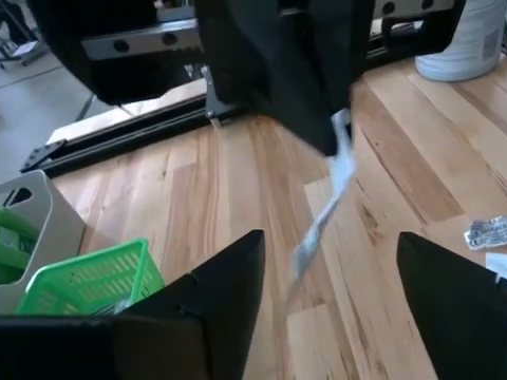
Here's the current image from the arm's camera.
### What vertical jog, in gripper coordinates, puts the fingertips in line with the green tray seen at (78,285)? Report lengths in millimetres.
137 down

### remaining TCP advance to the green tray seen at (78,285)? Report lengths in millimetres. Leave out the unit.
175

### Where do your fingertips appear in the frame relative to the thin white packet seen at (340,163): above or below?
below

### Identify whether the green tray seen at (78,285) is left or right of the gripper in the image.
left

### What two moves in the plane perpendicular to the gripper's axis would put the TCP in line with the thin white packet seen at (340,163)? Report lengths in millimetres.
2 to the right and 27 up

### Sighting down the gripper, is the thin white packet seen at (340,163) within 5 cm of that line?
yes

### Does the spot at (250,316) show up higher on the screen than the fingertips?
no

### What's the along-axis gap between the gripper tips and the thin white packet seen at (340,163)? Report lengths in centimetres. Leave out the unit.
1.0

